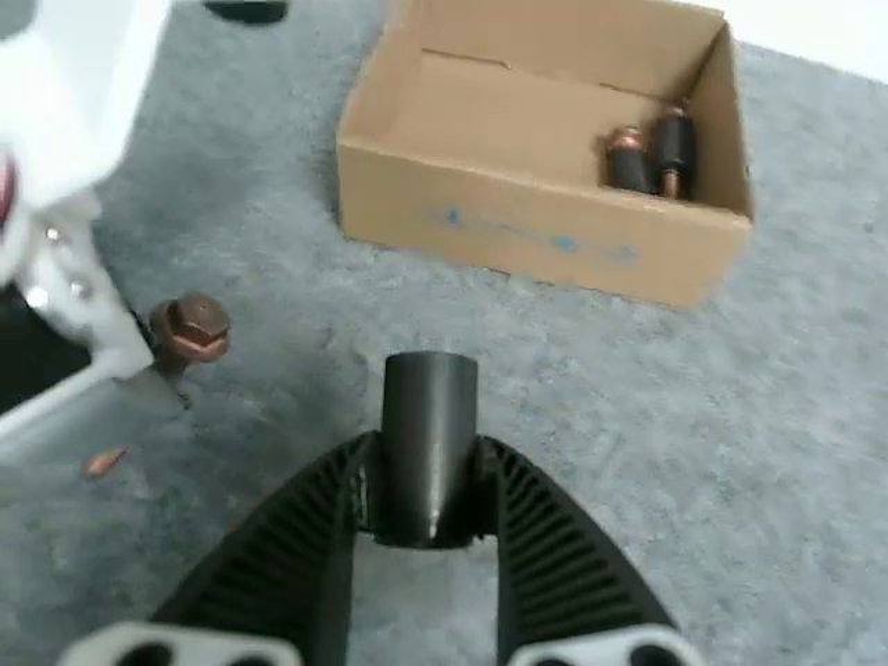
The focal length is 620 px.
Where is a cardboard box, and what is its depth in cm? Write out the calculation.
Pixel: (527, 236)
Opposite edges: (351, 91), (748, 168)
Size in pixels = √((748 - 351)² + (168 - 91)²) = 404 px
True size ≈ 15.6 cm
Depth = focal length × true size / size in pixels = 620 × 15.6 / 404 = 23.9 cm
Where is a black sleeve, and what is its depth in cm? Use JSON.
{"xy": [428, 418], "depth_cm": 11.4}
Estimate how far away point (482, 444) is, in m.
0.12
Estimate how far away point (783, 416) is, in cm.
23.7
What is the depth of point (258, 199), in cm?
27.0
